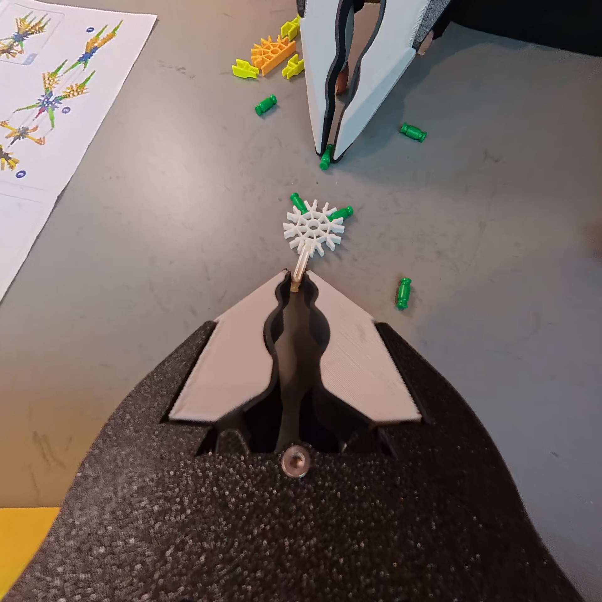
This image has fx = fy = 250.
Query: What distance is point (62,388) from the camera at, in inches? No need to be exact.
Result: ~6 inches
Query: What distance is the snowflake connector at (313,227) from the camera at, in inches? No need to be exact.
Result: ~6 inches
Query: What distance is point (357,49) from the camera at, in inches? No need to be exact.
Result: ~8 inches
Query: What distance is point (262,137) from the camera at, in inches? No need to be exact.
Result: ~7 inches
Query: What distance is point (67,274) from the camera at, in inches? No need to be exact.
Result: ~6 inches
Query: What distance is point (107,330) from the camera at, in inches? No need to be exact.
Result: ~6 inches
